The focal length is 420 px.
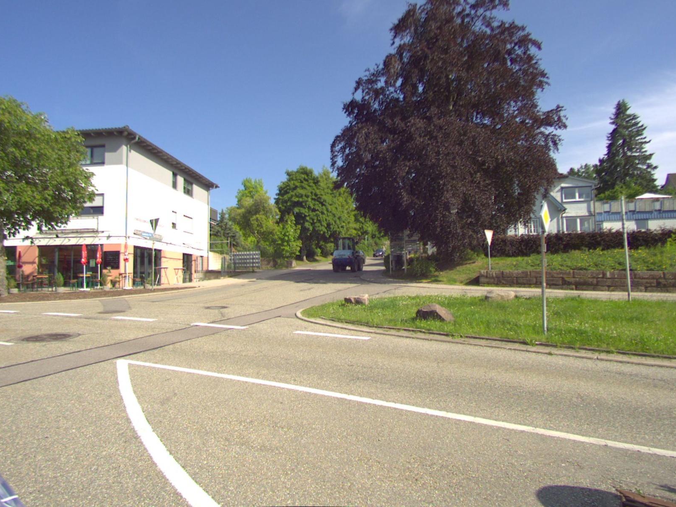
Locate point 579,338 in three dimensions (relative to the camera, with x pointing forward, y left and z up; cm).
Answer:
(788, -430, -148)

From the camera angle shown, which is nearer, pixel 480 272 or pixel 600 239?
pixel 480 272

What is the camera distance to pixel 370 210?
25.8 metres

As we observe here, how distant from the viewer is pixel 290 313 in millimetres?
13217

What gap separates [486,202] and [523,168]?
12.4ft

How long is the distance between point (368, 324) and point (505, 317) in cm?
330

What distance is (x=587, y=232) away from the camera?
36.6 metres

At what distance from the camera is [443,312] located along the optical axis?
992 centimetres

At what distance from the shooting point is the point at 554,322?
948cm

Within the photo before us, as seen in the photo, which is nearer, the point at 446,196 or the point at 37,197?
the point at 37,197

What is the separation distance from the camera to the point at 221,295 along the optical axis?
64.0 ft

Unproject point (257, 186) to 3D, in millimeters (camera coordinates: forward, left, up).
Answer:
(69496, 13526, 10789)

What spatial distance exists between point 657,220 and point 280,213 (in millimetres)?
35201

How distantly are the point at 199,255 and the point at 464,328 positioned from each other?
95.5 feet

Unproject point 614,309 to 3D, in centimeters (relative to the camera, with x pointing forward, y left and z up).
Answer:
(1070, -667, -133)

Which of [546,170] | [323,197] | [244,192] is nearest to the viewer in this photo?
[546,170]

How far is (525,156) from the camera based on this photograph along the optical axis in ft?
72.2

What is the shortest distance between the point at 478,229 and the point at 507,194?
9.64 ft

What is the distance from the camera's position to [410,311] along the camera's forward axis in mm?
11750

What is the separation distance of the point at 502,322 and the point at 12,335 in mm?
10965

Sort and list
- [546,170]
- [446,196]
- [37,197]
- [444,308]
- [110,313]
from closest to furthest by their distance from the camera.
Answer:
[444,308]
[110,313]
[37,197]
[446,196]
[546,170]

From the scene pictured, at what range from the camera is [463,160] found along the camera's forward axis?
20.4 metres

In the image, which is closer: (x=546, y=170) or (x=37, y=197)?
(x=37, y=197)
